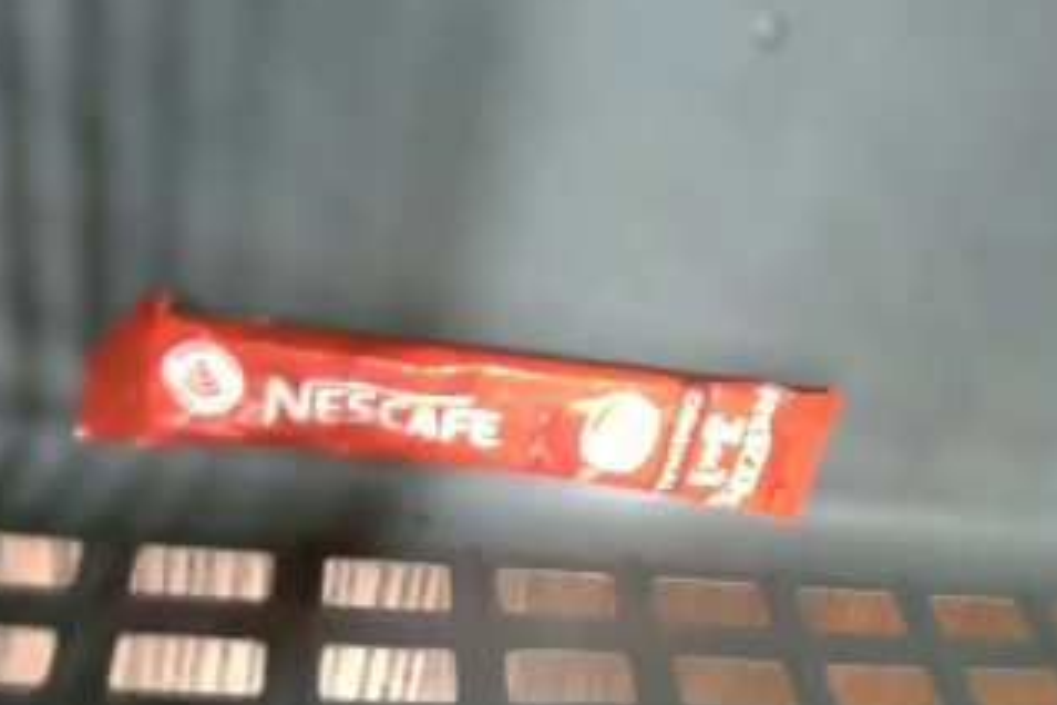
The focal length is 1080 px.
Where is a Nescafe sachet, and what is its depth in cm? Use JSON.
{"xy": [453, 427], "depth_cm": 22.6}
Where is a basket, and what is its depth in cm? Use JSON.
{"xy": [948, 144], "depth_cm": 21.3}
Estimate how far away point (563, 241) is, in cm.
20.9
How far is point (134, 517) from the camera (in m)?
0.224
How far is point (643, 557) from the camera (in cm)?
25.9
